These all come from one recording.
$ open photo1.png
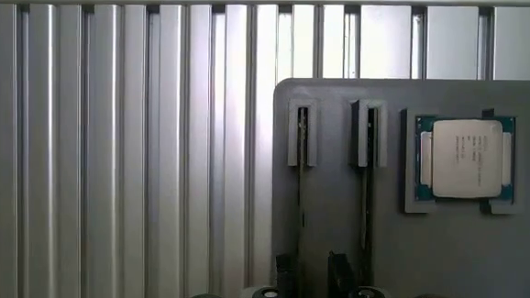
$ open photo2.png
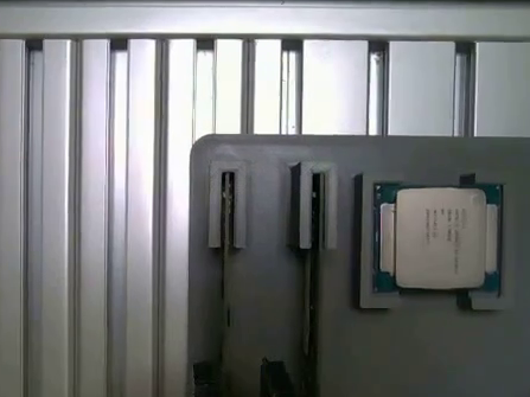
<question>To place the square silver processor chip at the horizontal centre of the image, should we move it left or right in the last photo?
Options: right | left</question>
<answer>left</answer>
